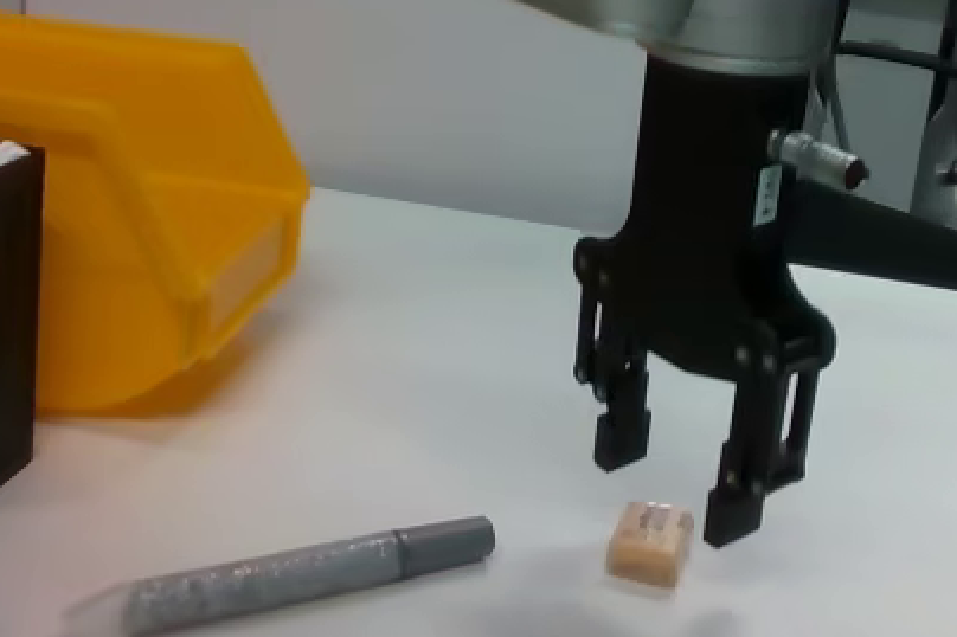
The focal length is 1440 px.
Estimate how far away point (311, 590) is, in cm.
42.2
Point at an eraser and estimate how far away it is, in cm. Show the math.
Pixel: (647, 541)
Opposite edges: (613, 533), (688, 553)
Size in pixels = √((688 - 613)² + (553 - 533)²) = 78 px
Physical size ≈ 2.5 cm
Depth = focal length · physical size / size in pixels = 1440 · 2.5 / 78 = 46.2 cm
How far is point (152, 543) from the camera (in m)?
0.45
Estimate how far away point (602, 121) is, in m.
0.87
